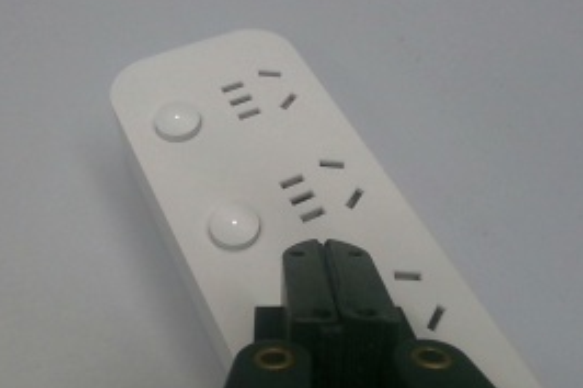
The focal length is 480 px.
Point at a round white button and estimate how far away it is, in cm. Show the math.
Pixel: (178, 121)
Edges: (154, 122), (200, 122)
Apparent size = 200 - 154 = 46 px
Actual size ≈ 1.4 cm
Depth = focal length × actual size / apparent size = 480 × 1.4 / 46 = 14.6 cm
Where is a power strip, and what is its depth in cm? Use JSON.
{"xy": [261, 176], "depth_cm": 14.1}
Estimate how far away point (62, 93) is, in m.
0.192
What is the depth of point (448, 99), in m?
0.203
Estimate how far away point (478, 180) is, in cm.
18.5
